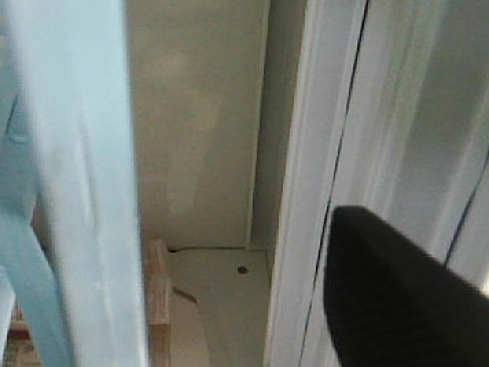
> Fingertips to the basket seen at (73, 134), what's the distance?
1.9 inches.
